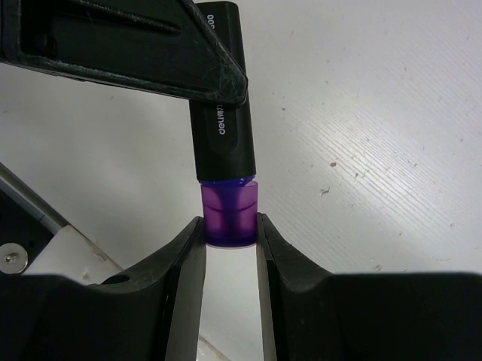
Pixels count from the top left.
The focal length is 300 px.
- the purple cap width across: 2.5 centimeters
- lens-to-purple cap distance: 13.8 centimeters
